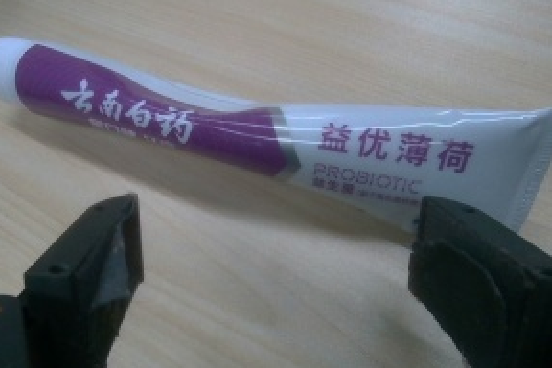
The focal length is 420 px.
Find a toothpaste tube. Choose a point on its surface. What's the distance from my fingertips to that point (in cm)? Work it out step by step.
Where the fingertips would meet: pixel (271, 215), depth ~ 11.2 cm
Toothpaste tube: pixel (378, 156), depth ~ 11.2 cm
Ahead = object depth - fingertip depth = 11.2 - 11.2 = 0.0 cm
Right of the fingertips ~ 2.9 cm
Down from the fingertips ~ -1.6 cm
Straight-line distance = sqrt(ahead**2 + right**2 + down**2) = sqrt(0.0**2 + 2.9**2 + (-1.6)**2) = 3.3 cm
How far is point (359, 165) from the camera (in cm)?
11.4
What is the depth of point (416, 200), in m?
0.116
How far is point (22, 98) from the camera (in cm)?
15.8
